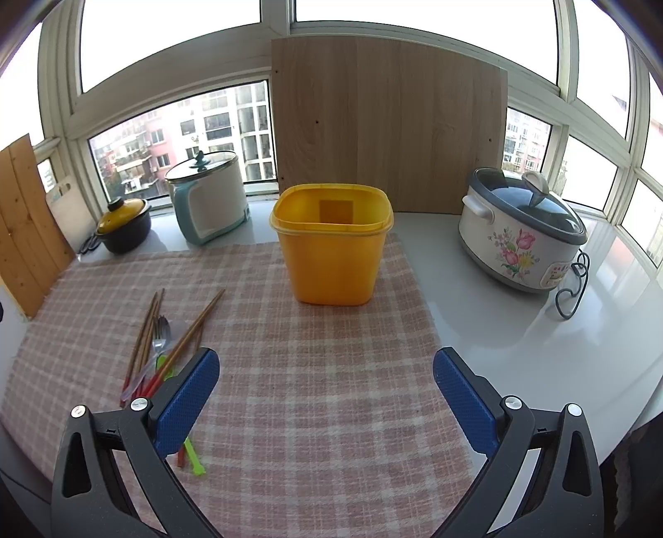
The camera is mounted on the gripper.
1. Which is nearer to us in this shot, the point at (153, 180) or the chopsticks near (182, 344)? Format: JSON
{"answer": "chopsticks near (182, 344)"}
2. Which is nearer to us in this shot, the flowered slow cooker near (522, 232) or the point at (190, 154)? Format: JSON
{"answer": "flowered slow cooker near (522, 232)"}
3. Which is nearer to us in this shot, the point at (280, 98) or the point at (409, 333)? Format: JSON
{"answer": "point at (409, 333)"}
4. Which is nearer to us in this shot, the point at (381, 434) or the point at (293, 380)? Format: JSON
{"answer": "point at (381, 434)"}
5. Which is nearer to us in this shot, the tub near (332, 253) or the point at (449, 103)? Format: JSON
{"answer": "tub near (332, 253)"}
